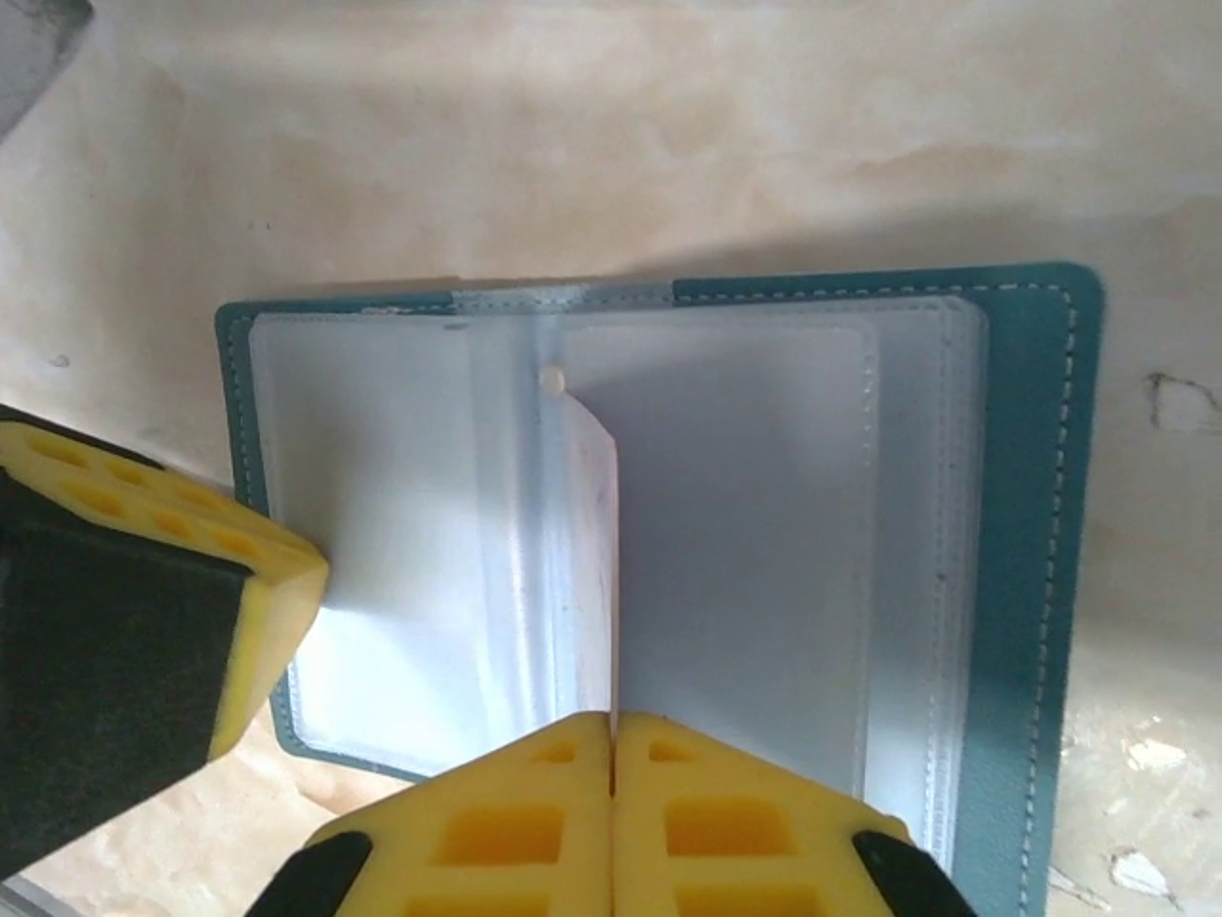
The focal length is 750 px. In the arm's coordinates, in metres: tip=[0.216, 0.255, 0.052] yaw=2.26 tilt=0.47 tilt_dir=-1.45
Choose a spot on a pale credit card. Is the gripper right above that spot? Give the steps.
Pale credit card: pixel (596, 545)
Going straight down, the gripper lands at: (711, 620)
Error right in the image ≈ -0.021 m
Error up in the image ≈ 0.012 m
Image right, in the arm's axes = (cos(yaw), sin(yaw)) = (cos(2.26), sin(2.26)) = (-0.636, 0.772)
Image up, in the arm's axes = (-sin(yaw), cos(yaw)) = (-0.772, -0.636)
Move = error right × image right + error up × image up = -0.021 × (-0.636, 0.772) + 0.012 × (-0.772, -0.636) = (0.004, -0.024) m
Target = tip + move = (0.216, 0.255) + (0.004, -0.024) = (0.220, 0.231) m
Length of the move = √(0.004² + (-0.024)²) = 0.024 m
Lined up (within 0.02 m)? 0.024 ≥ 0.02, so no
